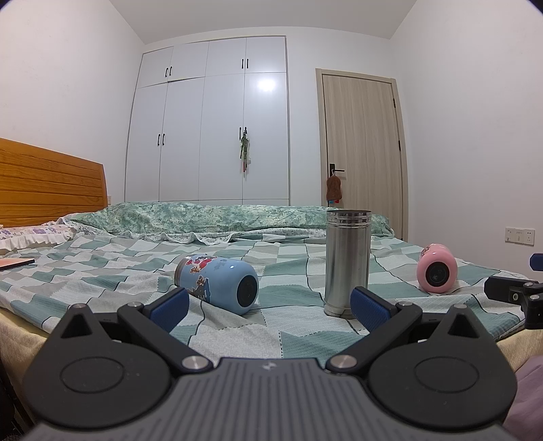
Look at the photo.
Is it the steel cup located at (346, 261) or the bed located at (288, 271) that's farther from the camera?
The bed
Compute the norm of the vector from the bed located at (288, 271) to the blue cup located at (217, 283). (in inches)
11.5 in
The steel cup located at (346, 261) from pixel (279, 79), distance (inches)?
99.5 in
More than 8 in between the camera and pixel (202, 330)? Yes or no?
Yes
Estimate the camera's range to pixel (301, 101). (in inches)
91.4 in
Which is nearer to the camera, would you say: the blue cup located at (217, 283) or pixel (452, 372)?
Pixel (452, 372)
